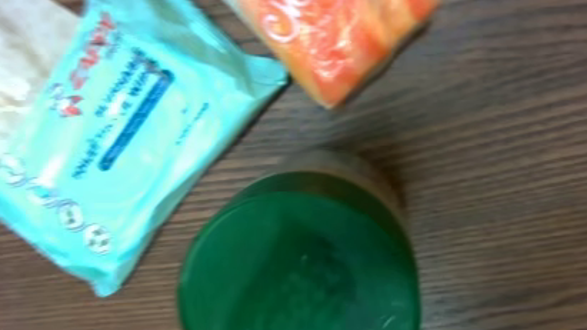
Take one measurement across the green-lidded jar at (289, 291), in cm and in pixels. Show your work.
True size ~ 6.5 cm
Endpoints: (181, 321), (413, 258)
Size in the image = sqrt((413 - 181)**2 + (321 - 258)**2) = 240 px
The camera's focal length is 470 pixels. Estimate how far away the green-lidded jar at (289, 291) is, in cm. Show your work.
Distance = focal length * true size / size in the image = 470 * 6.5 / 240 = 12.7 cm
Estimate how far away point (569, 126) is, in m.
0.176
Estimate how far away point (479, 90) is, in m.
0.178
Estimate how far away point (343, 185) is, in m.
0.124
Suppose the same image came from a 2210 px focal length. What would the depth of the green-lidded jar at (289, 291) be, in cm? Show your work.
Distance = focal length * true size / size in the image = 2210 * 6.5 / 240 = 59.9 cm
